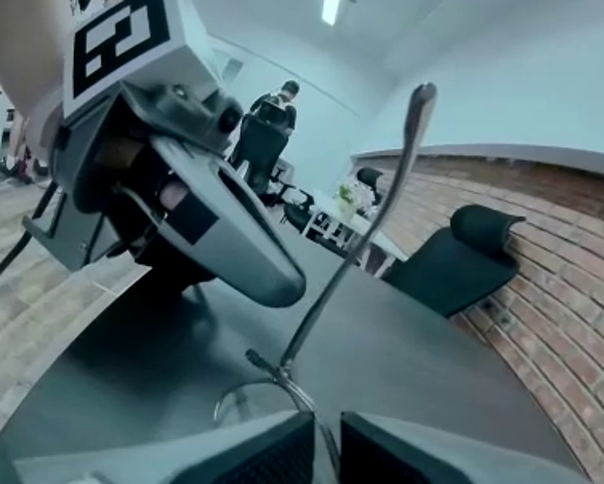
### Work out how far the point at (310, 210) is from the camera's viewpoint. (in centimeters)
264.3 centimetres

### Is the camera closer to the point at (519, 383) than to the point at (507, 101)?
yes

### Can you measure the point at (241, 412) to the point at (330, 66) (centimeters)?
499.7 centimetres

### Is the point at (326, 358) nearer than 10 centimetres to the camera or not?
no

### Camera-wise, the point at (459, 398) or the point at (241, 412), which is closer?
the point at (241, 412)

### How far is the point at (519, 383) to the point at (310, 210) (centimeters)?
238.0 centimetres

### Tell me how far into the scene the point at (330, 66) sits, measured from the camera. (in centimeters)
392.4 centimetres

